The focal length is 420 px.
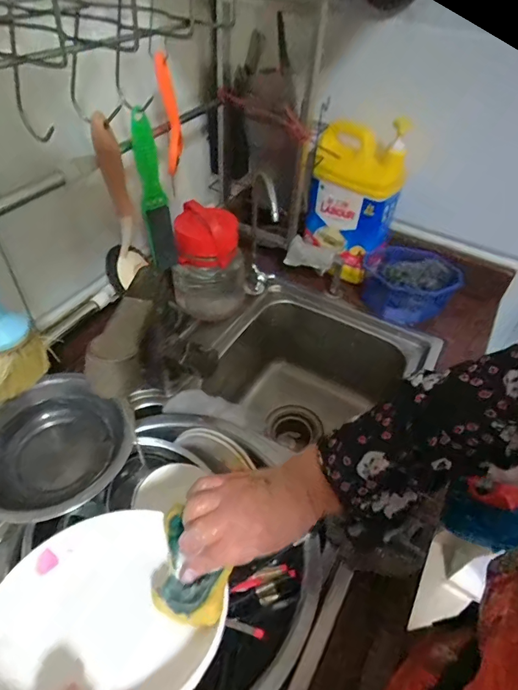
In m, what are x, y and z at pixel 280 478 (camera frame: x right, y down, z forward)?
(0.019, 0.119, 0.378)

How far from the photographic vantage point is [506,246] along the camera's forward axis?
2.507 feet

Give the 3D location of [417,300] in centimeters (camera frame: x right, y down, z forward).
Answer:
(26.8, -7.6, 72.1)

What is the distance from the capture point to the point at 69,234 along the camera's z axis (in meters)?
0.61

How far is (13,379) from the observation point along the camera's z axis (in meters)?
0.45

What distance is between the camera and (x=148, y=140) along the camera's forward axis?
1.694 ft

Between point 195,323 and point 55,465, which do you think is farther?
point 195,323

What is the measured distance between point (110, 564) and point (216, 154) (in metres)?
0.66

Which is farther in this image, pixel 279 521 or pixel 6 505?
pixel 6 505

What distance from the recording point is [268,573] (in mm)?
474

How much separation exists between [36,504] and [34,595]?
0.17 meters

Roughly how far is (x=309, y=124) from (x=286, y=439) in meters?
0.57

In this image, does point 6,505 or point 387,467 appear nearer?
point 387,467

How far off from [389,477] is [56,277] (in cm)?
55.0

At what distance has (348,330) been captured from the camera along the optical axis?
0.77 meters

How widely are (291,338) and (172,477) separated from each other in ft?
1.32

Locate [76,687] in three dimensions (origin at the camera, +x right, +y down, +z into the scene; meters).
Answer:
(-0.119, 0.223, 0.276)

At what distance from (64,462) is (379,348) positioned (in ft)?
1.74

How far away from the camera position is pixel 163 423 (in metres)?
0.58

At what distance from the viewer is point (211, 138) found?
748 mm

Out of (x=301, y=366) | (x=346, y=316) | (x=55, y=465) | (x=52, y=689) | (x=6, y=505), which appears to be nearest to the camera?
(x=52, y=689)

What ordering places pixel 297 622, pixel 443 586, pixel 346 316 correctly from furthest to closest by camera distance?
pixel 443 586 > pixel 346 316 > pixel 297 622

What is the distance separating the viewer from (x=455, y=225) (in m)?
0.75
